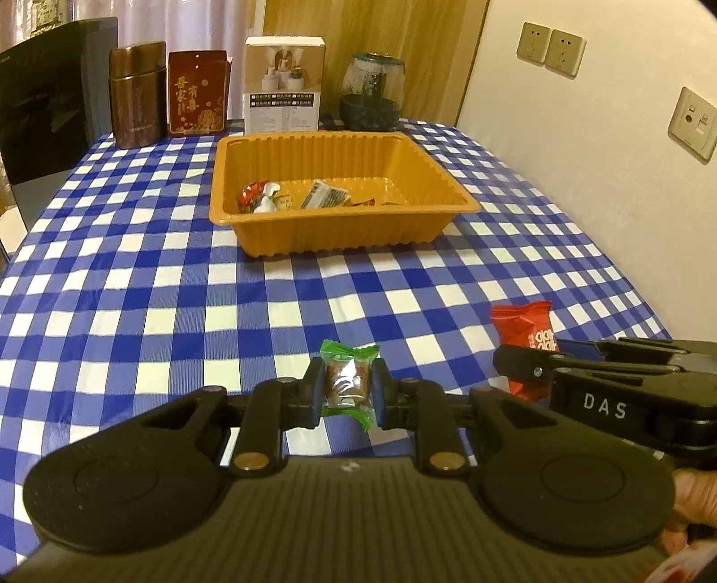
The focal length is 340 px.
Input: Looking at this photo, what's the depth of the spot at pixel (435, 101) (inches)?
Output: 29.0in
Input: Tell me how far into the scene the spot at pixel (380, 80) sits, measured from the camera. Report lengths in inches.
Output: 21.7in
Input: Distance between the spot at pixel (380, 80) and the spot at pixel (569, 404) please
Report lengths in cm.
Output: 62.1cm
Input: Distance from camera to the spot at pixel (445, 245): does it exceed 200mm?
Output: yes
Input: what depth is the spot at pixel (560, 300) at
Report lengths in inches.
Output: 13.8in
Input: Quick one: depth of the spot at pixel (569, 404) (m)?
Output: 0.113m
